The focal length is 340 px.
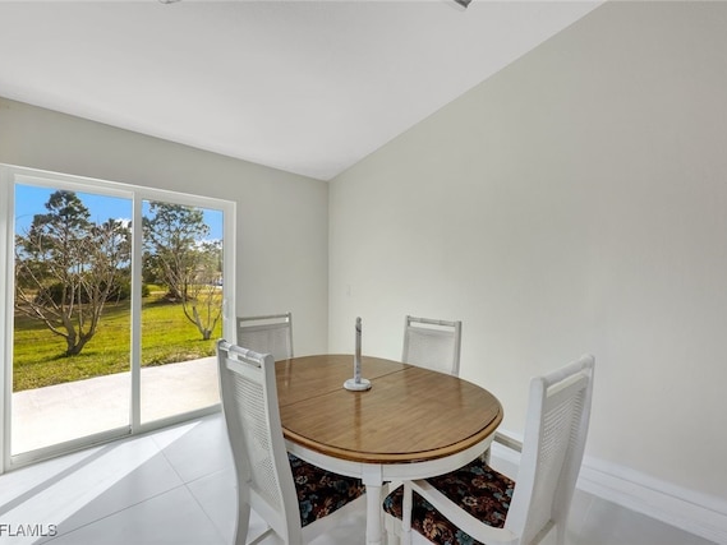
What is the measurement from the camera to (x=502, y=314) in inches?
97.2

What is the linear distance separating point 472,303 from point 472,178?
984 mm

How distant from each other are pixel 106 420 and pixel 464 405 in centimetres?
265

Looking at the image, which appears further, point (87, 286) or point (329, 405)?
point (87, 286)

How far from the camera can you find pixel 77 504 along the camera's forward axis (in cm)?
191

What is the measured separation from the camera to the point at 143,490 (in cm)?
203

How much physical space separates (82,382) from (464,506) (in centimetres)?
270

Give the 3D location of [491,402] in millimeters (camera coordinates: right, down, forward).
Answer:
(585, 594, 1522)

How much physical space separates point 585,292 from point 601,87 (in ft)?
4.17

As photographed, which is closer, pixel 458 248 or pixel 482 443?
pixel 482 443

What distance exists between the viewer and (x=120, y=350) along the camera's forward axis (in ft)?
8.70

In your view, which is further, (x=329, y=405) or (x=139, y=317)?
(x=139, y=317)

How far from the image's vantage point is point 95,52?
1.82m

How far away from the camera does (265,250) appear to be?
132 inches

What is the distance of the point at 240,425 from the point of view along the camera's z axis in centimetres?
140

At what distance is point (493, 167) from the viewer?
251cm

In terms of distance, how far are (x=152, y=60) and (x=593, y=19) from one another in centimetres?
261

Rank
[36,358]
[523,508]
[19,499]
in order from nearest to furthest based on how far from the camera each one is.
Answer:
[523,508] → [19,499] → [36,358]

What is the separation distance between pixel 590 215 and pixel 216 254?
9.68ft

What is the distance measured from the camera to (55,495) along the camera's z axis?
1.98 m

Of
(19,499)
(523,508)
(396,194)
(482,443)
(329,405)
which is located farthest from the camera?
(396,194)

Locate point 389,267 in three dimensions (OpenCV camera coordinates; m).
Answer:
(0.25, -0.05, 3.24)

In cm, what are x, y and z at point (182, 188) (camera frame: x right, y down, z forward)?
(-147, -68, 283)
